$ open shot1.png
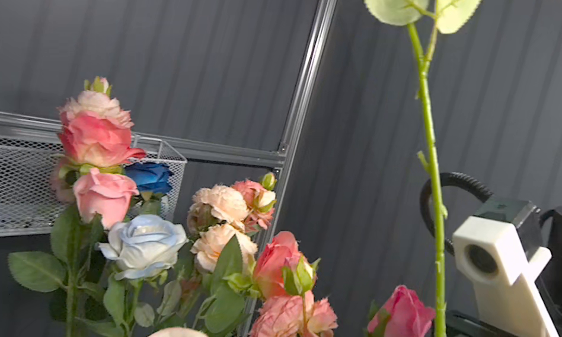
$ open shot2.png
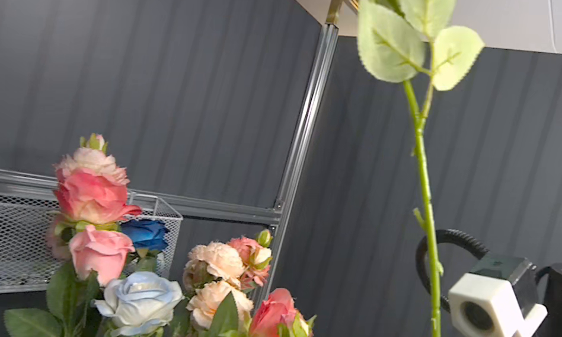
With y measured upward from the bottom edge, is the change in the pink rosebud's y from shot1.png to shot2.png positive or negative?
negative
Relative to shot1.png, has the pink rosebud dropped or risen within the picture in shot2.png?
dropped
